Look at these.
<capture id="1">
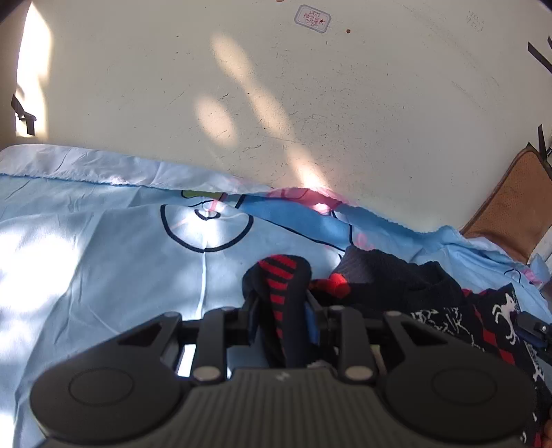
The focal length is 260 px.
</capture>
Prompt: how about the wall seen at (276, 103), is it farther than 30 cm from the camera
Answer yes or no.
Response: no

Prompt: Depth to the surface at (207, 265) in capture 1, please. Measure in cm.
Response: approx. 17.9 cm

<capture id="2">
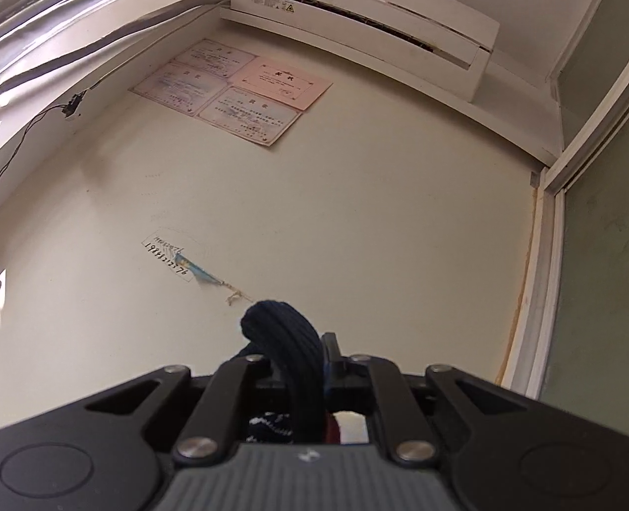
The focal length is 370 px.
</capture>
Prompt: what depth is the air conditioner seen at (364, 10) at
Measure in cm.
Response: approx. 50.3 cm

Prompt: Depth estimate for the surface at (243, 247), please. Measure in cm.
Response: approx. 42.4 cm

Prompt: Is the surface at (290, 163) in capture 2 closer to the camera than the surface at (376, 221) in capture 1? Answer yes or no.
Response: no

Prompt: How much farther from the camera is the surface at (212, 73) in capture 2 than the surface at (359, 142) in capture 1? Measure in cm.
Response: 27.7 cm

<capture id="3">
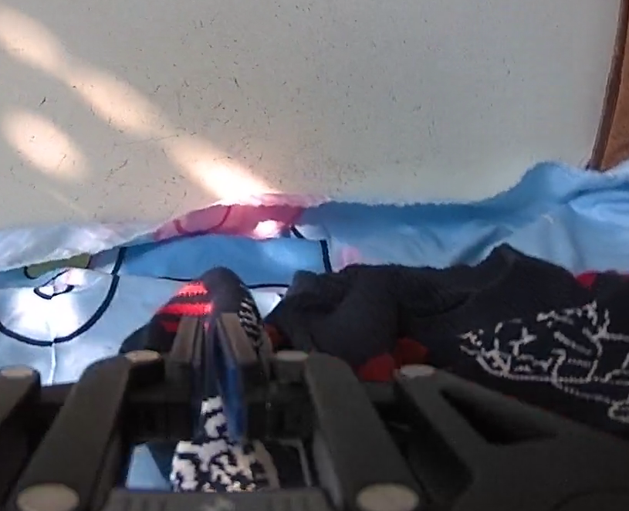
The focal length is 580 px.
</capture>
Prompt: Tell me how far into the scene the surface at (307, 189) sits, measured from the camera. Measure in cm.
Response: approx. 39.7 cm

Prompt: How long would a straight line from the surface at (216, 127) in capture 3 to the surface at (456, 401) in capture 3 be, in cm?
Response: approx. 30.7 cm

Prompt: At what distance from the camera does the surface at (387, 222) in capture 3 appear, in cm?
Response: approx. 38.9 cm

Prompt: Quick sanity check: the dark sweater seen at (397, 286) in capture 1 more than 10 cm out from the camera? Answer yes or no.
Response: yes

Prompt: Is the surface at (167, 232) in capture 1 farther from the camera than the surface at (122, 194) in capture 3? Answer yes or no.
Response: no

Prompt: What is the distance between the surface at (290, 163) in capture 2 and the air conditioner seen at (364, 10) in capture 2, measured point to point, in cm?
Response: approx. 30.2 cm

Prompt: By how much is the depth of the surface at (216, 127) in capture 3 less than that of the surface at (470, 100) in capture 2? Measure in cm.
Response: 18.0 cm

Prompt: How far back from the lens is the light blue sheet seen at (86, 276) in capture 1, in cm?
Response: approx. 13.2 cm

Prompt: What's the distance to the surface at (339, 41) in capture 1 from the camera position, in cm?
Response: approx. 21.2 cm

